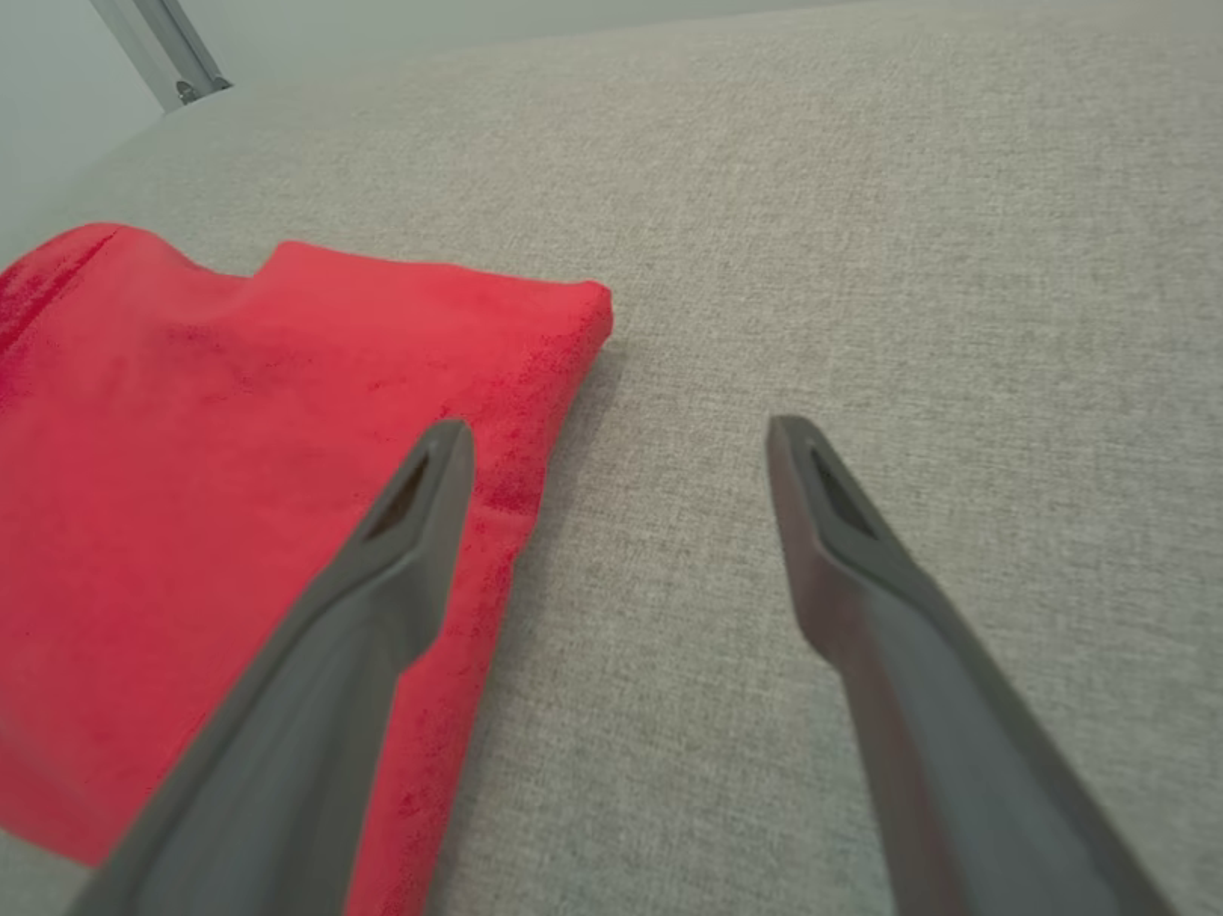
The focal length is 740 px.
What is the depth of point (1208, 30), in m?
0.27
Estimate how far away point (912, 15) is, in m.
0.35
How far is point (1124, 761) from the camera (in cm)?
12.7
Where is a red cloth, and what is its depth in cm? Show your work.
Pixel: (126, 464)
Endpoints: (68, 855), (257, 274)
Size in the image = √((257 - 68)² + (855 - 274)²) = 611 px
True size ≈ 15.6 cm
Depth = focal length × true size / size in the image = 740 × 15.6 / 611 = 18.9 cm
